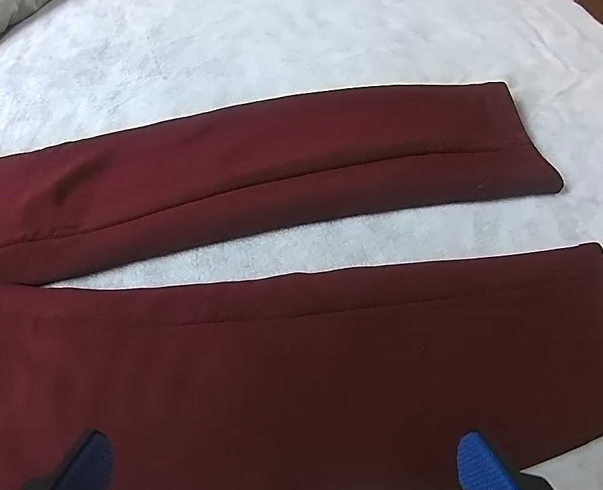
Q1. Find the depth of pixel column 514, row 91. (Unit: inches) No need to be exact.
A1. Its depth is about 16 in.

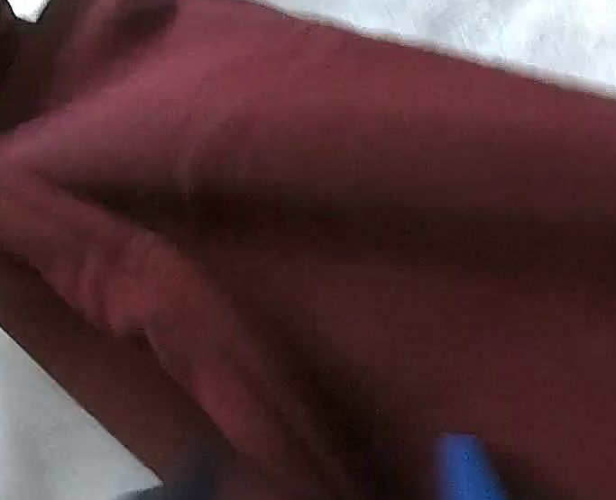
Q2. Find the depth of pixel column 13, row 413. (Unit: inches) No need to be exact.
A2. Its depth is about 10 in.

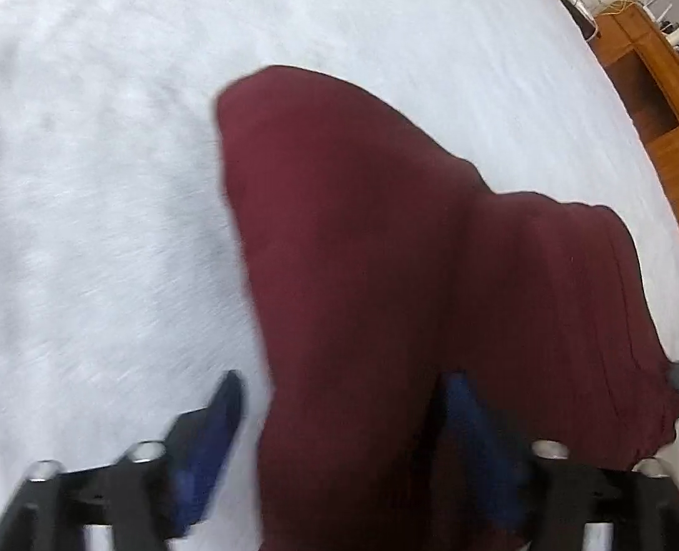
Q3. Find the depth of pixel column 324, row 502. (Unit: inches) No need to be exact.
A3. Its depth is about 4 in.

